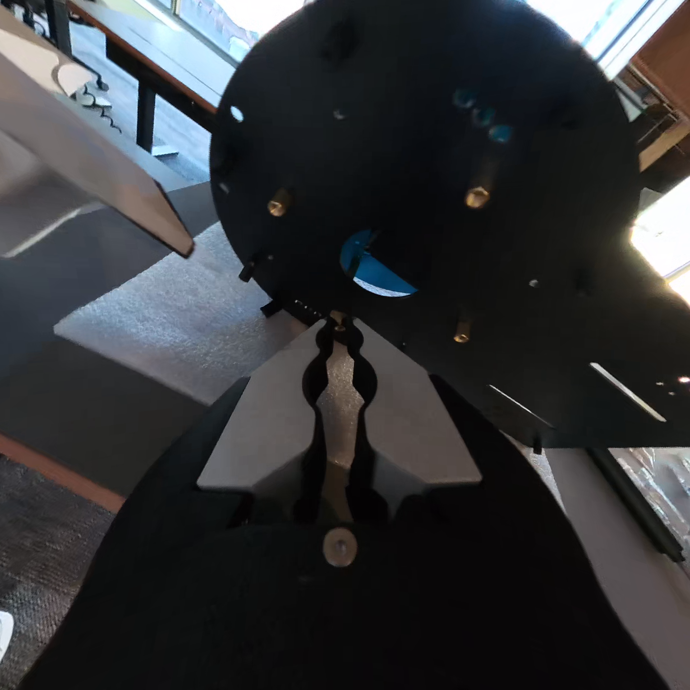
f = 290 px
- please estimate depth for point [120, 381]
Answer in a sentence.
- From the viewpoint of this photo, point [120, 381] is 11.9 cm away.
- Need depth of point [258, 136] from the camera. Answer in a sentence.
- The estimated depth of point [258, 136] from the camera is 9.7 cm.
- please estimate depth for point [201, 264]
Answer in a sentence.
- Point [201, 264] lies at roughly 17.9 cm from the camera.
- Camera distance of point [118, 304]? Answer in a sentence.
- The distance between the lens and point [118, 304] is 13.8 cm.
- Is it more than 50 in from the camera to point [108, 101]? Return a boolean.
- True
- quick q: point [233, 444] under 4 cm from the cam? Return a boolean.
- False
